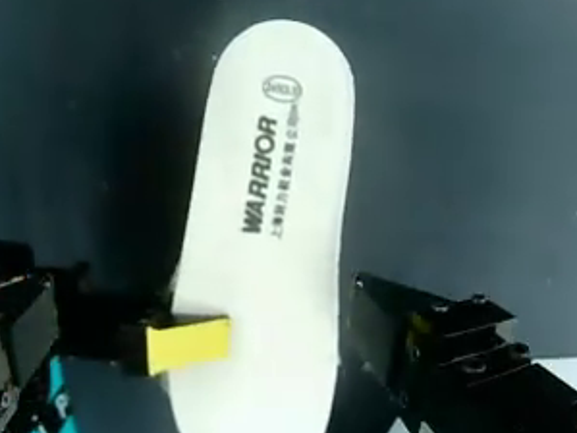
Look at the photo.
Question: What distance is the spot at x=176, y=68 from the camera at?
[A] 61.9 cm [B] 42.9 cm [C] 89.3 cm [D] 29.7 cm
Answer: D

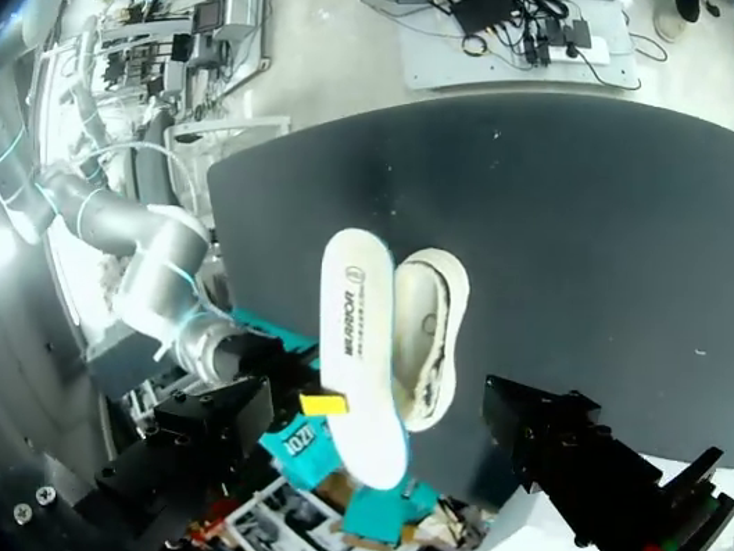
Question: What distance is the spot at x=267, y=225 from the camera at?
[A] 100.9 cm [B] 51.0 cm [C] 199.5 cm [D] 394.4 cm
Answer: B

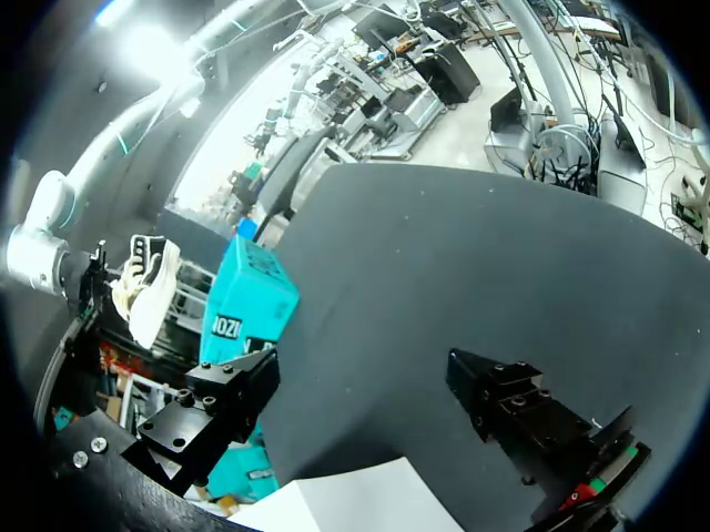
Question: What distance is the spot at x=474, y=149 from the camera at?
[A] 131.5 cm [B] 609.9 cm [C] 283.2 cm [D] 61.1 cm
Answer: A

